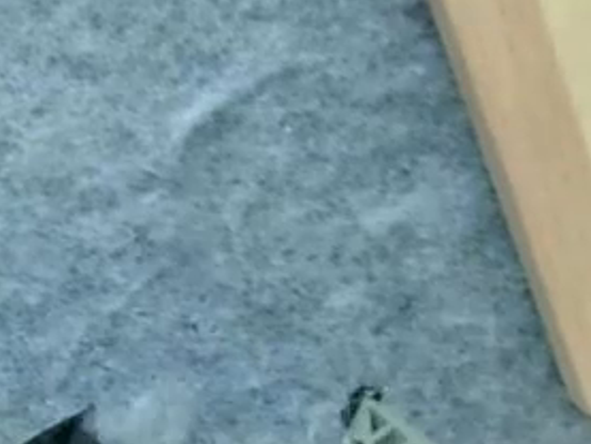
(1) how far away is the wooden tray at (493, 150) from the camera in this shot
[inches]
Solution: about 4.9 in
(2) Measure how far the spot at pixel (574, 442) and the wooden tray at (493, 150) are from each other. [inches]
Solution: about 1.7 in
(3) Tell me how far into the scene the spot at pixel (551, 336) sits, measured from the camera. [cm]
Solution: about 13.2 cm
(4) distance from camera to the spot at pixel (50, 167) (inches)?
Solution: about 5.0 in
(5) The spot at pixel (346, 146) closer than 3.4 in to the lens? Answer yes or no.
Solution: no
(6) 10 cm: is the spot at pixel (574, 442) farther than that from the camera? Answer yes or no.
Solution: yes
